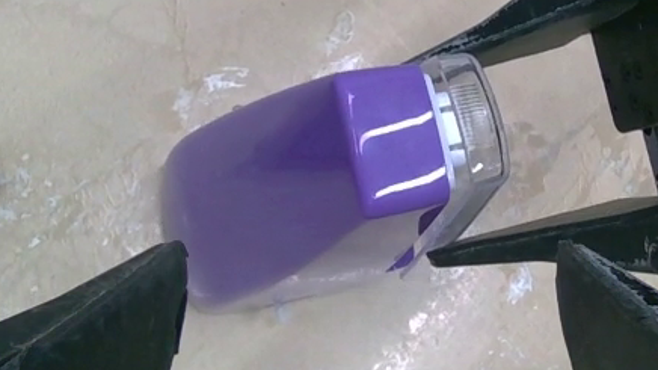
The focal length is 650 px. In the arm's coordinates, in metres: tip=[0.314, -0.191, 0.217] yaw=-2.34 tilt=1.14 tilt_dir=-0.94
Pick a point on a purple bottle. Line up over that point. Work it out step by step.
Purple bottle: pixel (299, 183)
Where the gripper would land: (316, 273)
Offset right in the image ≈ -0.011 m
Offset up in the image ≈ 0.023 m
Image right, in the arm's axes = (cos(yaw), sin(yaw)) = (cos(-2.34), sin(-2.34)) = (-0.696, -0.718)
Image up, in the arm's axes = (-sin(yaw), cos(yaw)) = (0.718, -0.696)
Move = offset right × image right + offset up × image up = -0.011 × (-0.696, -0.718) + 0.023 × (0.718, -0.696) = (0.024, -0.008) m
Goal = tip + move = (0.314, -0.191) + (0.024, -0.008) = (0.338, -0.199) m
Distance to move = √(0.024² + (-0.008)²) = 0.025 m
Lined up to begin with (within 0.02 m)? 0.025 ≥ 0.02, so no
